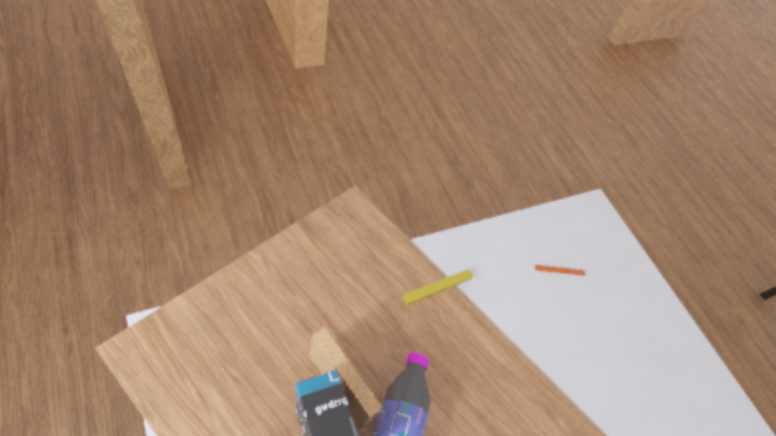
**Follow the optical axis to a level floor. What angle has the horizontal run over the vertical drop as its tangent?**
35 deg.

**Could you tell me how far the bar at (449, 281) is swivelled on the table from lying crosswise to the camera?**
27 deg.

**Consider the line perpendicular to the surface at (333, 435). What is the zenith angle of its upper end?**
0 deg.

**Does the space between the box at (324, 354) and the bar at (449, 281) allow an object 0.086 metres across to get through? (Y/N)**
Y.

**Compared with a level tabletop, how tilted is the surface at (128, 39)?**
90 deg.

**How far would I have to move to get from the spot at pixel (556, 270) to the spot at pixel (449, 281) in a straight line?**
0.200 metres.

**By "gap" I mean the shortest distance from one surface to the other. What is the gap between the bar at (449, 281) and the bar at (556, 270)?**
0.119 metres.

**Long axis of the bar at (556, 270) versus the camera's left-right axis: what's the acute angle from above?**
1 deg.

